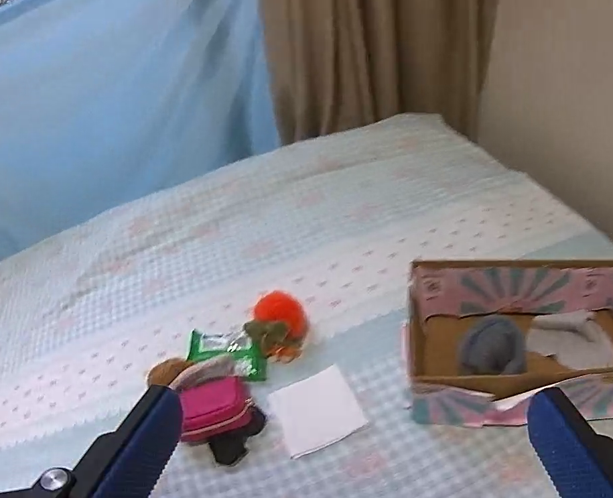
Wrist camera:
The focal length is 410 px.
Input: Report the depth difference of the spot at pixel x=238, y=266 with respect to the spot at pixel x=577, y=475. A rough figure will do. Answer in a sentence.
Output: From the viewpoint, the spot at pixel x=238, y=266 is farther than the spot at pixel x=577, y=475 by approximately 23 in.
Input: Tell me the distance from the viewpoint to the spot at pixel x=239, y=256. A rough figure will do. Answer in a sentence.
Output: Measured from the camera, the spot at pixel x=239, y=256 is 26 in away.
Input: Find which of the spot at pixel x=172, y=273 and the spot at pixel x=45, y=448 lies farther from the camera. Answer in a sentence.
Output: Of the spot at pixel x=172, y=273 and the spot at pixel x=45, y=448, the more distant from the viewpoint is the spot at pixel x=172, y=273.
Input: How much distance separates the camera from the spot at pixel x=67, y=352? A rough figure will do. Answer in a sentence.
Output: The spot at pixel x=67, y=352 is at a depth of 22 in.
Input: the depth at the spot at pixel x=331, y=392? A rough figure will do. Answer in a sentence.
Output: The spot at pixel x=331, y=392 lies at roughly 18 in from the camera.
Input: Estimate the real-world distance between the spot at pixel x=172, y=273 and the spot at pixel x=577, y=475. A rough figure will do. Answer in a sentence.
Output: Taking depth into account, the spot at pixel x=172, y=273 and the spot at pixel x=577, y=475 are 26 in apart.
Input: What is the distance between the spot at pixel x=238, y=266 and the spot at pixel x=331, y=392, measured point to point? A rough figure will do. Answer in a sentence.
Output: The distance of the spot at pixel x=238, y=266 from the spot at pixel x=331, y=392 is about 11 in.
